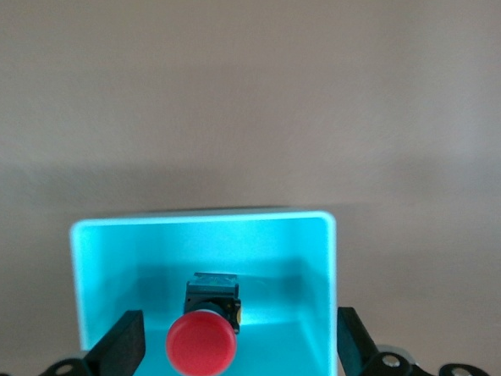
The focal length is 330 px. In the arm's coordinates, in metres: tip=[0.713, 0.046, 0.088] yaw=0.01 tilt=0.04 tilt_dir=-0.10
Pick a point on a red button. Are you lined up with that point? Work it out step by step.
Red button: at (201, 339)
Spot straight below the gripper: (245, 261)
Gap right in the image ≈ -0.023 m
Gap up in the image ≈ -0.018 m
Image right, in the arm's axes = (cos(yaw), sin(yaw)) = (cos(0.01), sin(0.01)) = (1.000, 0.010)
Image up, in the arm's axes = (-sin(yaw), cos(yaw)) = (-0.010, 1.000)
Move = gap right × image right + gap up × image up = -0.023 × (1.000, 0.010) + (-0.018) × (-0.010, 1.000) = (-0.023, -0.018) m
New position = tip + move = (0.713, 0.046) + (-0.023, -0.018) = (0.690, 0.028) m
Length of the move = √((-0.023)² + (-0.018)²) = 0.029 m
Lined up (within 0.02 m)? 0.029 ≥ 0.02, so no
